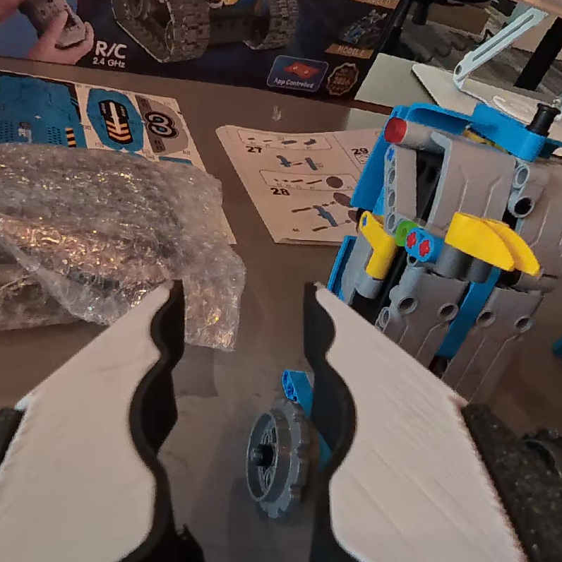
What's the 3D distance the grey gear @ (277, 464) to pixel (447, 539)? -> 4.3 in.
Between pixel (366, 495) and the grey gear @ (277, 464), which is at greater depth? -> The grey gear @ (277, 464).
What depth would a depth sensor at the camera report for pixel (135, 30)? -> 16.4 in.
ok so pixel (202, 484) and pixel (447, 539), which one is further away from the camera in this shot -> Pixel (202, 484).
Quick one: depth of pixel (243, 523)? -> 7.4 in.
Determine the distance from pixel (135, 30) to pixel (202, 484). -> 13.3 in.
